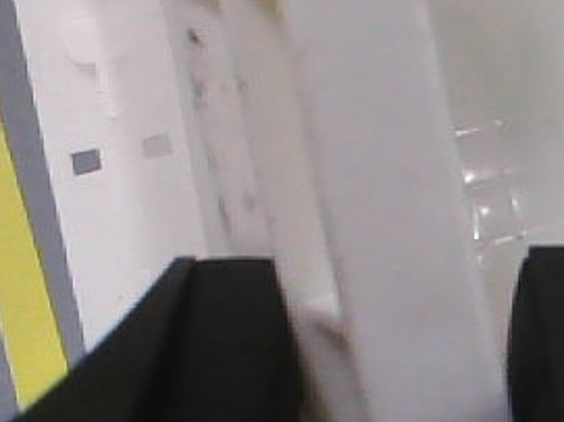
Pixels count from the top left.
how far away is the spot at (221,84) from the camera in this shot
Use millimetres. 141 mm or so.
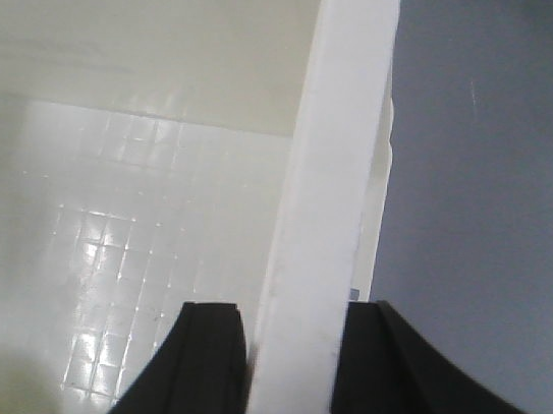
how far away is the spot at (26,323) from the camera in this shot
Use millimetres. 340 mm or so.
